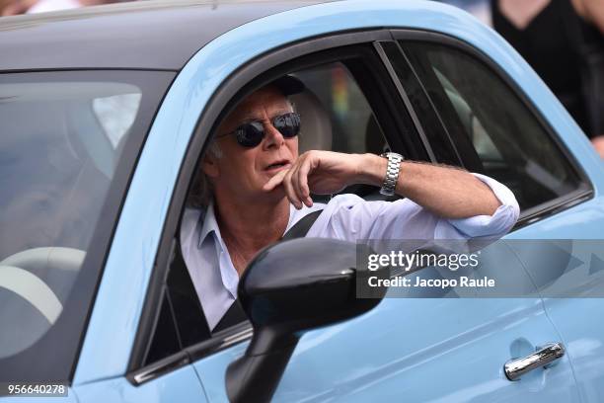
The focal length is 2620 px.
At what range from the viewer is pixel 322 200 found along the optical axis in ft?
22.3

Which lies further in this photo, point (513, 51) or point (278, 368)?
point (513, 51)

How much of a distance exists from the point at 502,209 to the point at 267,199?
661mm

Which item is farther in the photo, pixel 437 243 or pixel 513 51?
pixel 513 51

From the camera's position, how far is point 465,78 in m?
6.42

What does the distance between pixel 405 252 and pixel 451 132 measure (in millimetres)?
620

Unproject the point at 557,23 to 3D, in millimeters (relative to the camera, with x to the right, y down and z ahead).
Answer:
(1027, -717, 10539)

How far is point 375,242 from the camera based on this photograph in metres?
6.02

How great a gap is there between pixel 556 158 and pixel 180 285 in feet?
7.80

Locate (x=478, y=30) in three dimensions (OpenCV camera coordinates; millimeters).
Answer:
(439, -427, 6523)

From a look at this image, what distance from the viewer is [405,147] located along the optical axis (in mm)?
6078

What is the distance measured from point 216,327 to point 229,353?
31 cm

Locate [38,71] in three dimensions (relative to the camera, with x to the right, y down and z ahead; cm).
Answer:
(-51, -25, 512)

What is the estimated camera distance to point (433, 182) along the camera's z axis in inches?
221

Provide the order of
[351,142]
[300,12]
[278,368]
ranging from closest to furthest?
[278,368] < [300,12] < [351,142]

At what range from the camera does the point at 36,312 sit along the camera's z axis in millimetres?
4398

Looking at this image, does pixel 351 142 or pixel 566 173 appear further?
pixel 351 142

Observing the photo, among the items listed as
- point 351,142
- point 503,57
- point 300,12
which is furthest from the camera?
point 351,142

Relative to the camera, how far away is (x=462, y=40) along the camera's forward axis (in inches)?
250

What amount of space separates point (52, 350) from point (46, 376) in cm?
9

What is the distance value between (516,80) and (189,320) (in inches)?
90.0

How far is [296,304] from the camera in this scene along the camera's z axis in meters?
4.12

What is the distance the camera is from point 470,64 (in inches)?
253
